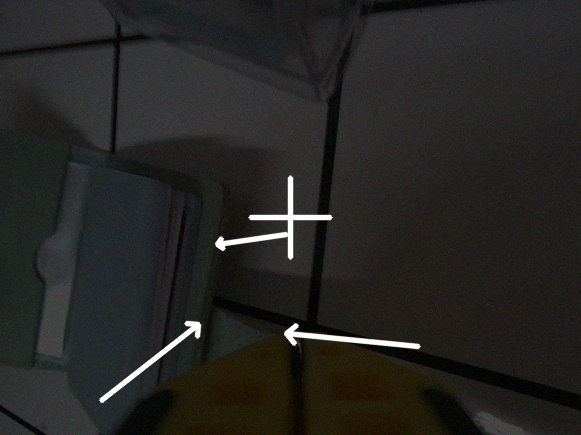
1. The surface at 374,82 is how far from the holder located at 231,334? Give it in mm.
Around 95 mm.
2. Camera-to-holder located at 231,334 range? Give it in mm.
Around 125 mm.
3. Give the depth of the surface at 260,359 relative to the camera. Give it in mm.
Around 75 mm.
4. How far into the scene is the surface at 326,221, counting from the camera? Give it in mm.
Around 114 mm.
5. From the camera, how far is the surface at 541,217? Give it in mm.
Around 89 mm.
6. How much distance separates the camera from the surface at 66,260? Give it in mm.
Around 156 mm.
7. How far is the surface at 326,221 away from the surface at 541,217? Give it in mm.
Around 57 mm.
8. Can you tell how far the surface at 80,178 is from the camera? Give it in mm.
Around 154 mm.
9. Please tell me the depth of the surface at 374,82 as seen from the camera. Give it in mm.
Around 105 mm.
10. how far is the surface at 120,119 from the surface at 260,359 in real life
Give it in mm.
Around 125 mm.
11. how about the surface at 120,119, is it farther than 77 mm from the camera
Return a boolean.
True
